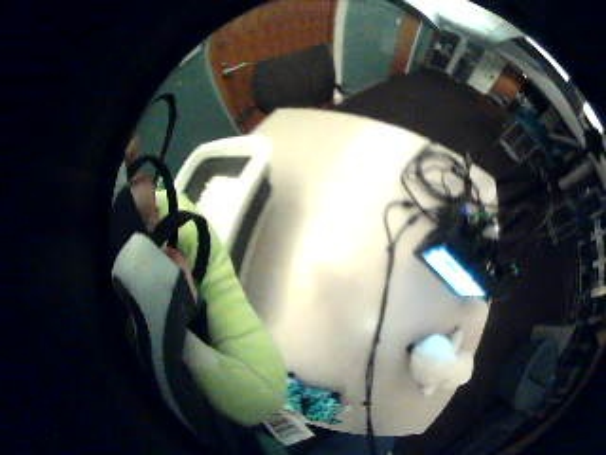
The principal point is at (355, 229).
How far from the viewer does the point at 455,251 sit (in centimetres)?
17.3

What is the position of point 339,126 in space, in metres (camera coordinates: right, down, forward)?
(-0.045, -0.304, 0.391)

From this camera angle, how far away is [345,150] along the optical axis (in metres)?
0.35

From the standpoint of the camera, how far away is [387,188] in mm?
318

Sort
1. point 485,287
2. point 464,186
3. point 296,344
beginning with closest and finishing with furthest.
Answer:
point 485,287, point 296,344, point 464,186

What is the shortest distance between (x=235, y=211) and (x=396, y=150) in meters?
0.37

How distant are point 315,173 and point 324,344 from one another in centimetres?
34.9

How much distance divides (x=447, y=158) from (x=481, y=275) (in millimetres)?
332

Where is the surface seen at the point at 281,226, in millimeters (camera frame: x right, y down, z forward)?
(-149, -6, 291)

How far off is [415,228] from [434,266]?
88mm

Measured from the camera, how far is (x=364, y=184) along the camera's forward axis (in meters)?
0.32

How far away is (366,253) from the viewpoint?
275 millimetres

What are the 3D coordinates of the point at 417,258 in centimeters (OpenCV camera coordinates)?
(11.7, 5.5, 27.4)

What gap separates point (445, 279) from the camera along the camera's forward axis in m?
0.23

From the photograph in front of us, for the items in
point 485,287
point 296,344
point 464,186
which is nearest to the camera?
point 485,287

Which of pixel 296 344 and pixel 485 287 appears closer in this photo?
pixel 485 287

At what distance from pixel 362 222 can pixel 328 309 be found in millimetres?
170

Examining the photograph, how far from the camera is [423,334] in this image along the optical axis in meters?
0.23

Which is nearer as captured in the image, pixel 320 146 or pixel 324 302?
pixel 324 302

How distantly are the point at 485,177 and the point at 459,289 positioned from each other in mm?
356

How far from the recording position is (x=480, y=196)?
313 millimetres

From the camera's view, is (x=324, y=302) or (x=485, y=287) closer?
(x=485, y=287)

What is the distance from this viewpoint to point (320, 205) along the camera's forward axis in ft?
1.00
